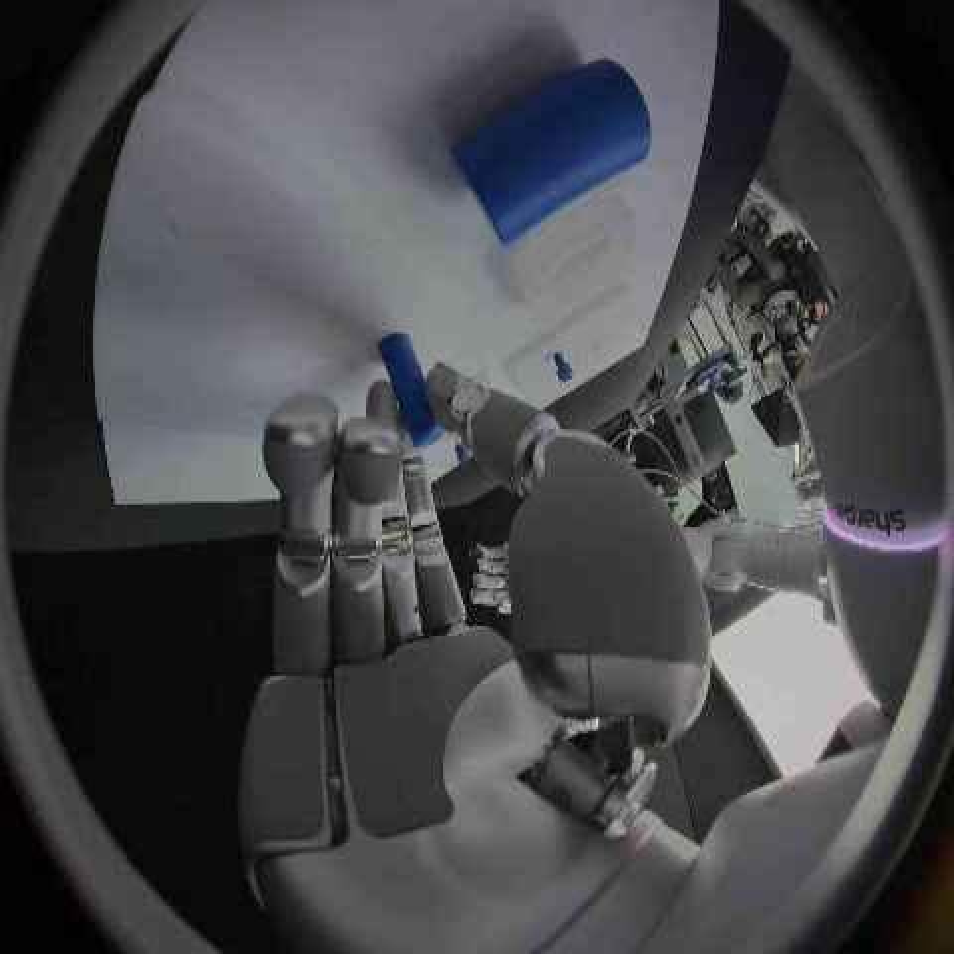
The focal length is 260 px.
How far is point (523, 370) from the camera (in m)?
0.219
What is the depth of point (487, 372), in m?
0.205
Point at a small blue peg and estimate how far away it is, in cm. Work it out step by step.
Position in the image: (408, 384)
Endpoints: (392, 333), (428, 444)
Size in pixels = √((428 - 392)² + (444 - 333)²) = 117 px
Physical size ≈ 4.8 cm
Depth = focal length · physical size / size in pixels = 260 · 4.8 / 117 = 10.7 cm
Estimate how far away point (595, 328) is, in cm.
20.3
